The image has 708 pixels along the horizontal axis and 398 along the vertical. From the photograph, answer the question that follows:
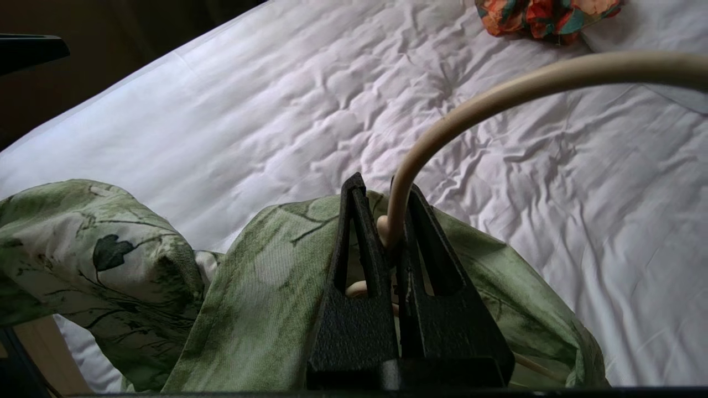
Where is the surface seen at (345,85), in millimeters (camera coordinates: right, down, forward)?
(-18, -220, 679)

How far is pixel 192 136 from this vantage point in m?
0.61

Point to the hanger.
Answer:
[442,121]

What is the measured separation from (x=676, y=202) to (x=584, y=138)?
17.5cm

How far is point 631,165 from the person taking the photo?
2.023 ft

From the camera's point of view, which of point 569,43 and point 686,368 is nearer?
point 686,368

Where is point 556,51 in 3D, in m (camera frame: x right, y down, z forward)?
(0.424, -0.313, 0.740)

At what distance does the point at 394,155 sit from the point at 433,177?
7.6cm

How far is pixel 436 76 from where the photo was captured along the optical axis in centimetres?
69.7

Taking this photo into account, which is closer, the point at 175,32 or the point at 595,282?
the point at 595,282

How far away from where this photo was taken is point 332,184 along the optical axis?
1.930 ft

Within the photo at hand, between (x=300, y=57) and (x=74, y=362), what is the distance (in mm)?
620

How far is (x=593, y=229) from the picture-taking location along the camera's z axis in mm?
562

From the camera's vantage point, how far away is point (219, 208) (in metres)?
0.56

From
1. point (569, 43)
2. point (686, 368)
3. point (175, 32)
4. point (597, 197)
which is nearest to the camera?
point (686, 368)

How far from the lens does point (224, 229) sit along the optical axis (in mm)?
544

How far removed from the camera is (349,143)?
0.63 meters

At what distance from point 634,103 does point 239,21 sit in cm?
81.0
